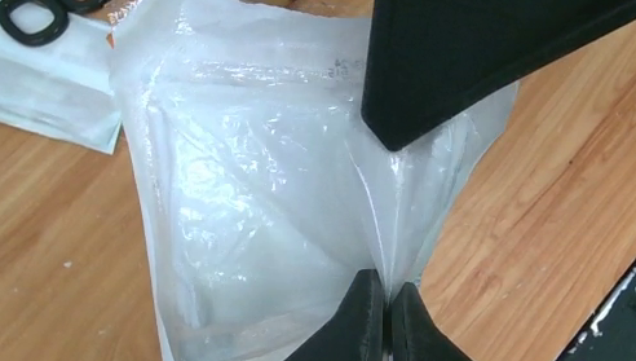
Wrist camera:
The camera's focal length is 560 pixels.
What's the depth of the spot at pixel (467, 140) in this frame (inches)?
around 5.3 inches

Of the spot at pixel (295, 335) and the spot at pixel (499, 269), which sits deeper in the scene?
the spot at pixel (499, 269)

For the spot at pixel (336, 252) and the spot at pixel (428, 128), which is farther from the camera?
the spot at pixel (336, 252)

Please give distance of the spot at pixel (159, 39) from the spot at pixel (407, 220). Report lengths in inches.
around 2.8 inches

